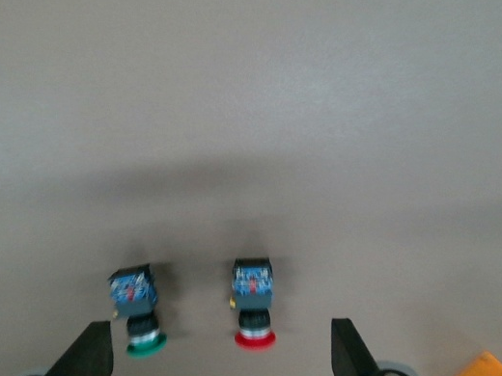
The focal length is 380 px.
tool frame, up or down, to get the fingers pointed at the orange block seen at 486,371 down
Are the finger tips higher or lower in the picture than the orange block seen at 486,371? higher
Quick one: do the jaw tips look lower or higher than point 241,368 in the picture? higher
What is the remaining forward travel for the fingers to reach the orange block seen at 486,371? 0.162 m
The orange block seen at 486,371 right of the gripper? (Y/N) Y
